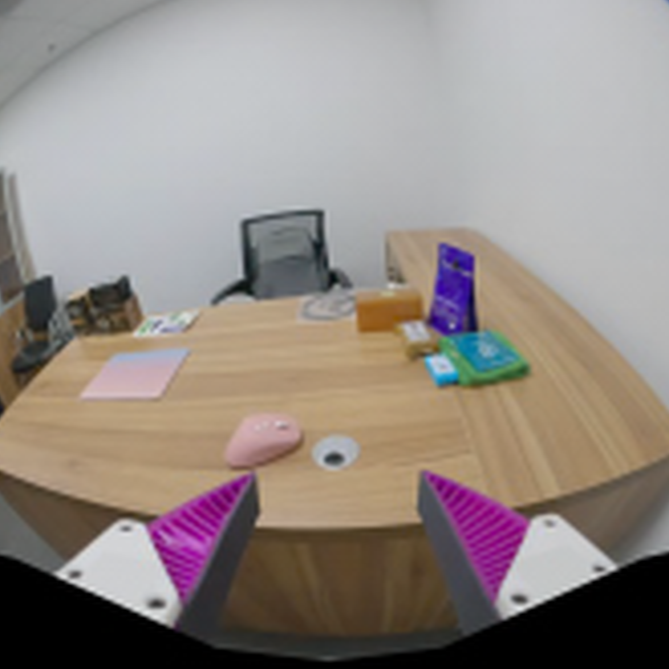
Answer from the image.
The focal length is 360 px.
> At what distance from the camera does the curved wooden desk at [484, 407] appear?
54.6cm
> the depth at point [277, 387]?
66.5cm
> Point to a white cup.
not in view
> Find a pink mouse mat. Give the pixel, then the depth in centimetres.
[135, 375], 75.0cm
